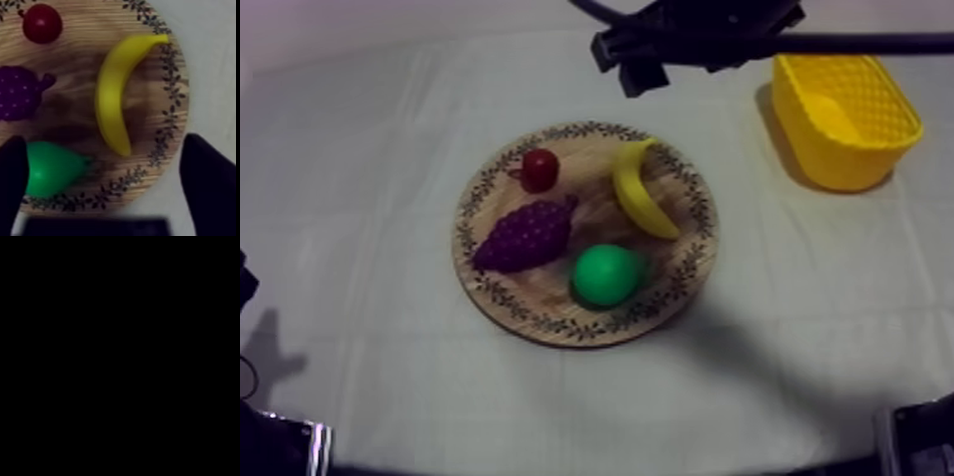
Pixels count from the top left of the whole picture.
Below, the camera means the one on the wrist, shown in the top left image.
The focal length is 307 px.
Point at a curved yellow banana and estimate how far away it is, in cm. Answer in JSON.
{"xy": [115, 94], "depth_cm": 32.9}
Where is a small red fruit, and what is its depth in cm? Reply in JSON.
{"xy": [42, 23], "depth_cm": 33.2}
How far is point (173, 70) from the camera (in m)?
0.36
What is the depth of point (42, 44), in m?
0.37
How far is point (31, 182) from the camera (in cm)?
29.8
